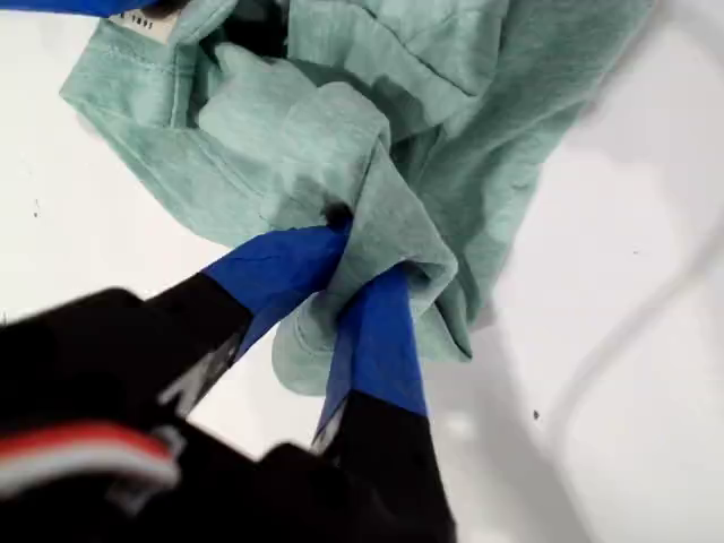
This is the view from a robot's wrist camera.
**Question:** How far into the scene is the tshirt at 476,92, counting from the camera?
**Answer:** roughly 7.3 in

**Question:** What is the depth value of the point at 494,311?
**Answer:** roughly 8.3 in

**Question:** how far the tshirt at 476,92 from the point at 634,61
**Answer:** roughly 1.9 in

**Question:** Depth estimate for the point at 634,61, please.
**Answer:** roughly 6.8 in

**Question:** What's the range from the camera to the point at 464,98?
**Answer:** roughly 7.3 in

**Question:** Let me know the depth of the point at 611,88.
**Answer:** roughly 7.0 in

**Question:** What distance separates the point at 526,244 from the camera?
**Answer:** roughly 7.8 in

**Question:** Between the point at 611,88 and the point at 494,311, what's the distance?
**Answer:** roughly 3.4 in

